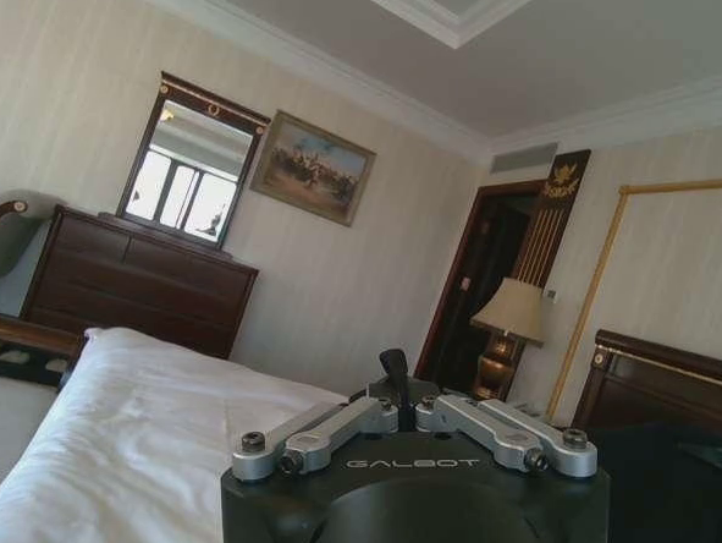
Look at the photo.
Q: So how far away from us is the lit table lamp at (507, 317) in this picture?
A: 8.6 feet.
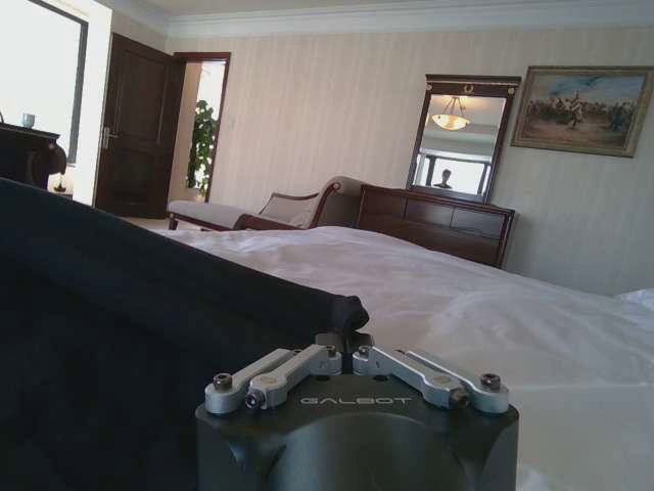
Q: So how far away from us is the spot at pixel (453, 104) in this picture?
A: 10.7 feet.
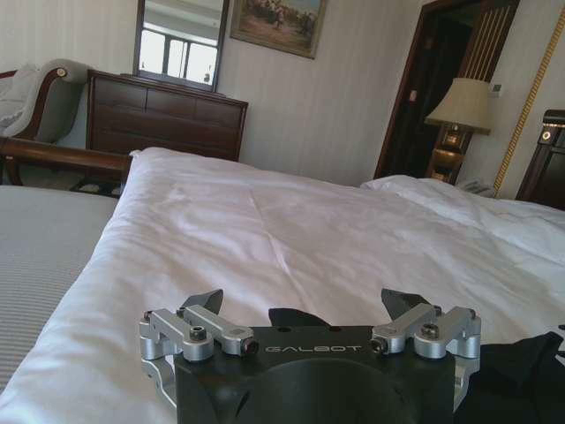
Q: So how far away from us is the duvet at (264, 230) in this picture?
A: 2.3 feet.
